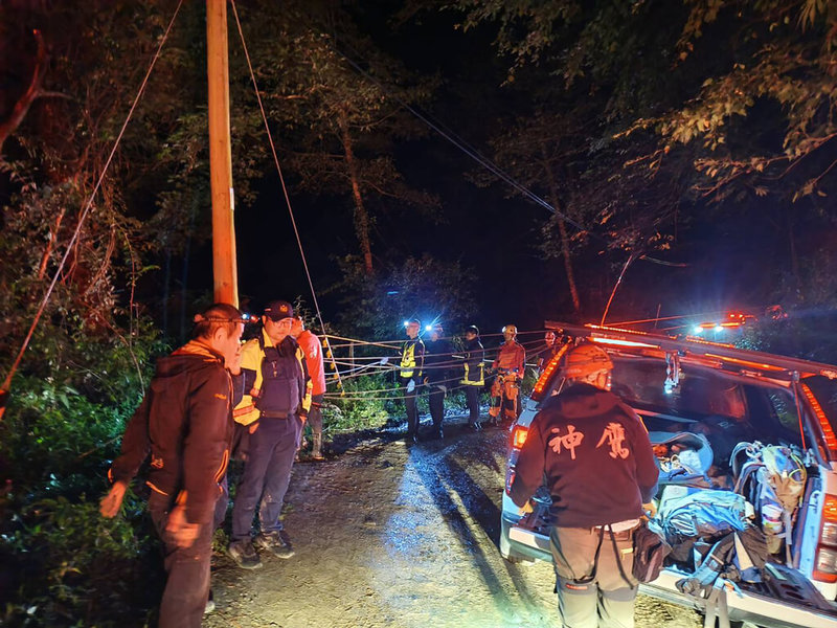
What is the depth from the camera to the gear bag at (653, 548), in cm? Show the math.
Edges: (646, 520), (645, 583)
True size parallel to the image plane ≈ 30.5 cm
Apparent size = √((646 - 645)² + (583 - 520)²) = 63 px
Focal length ≈ 520 px
Depth = focal length · true size / apparent size = 520 · 30.5 / 63 = 251.7 cm
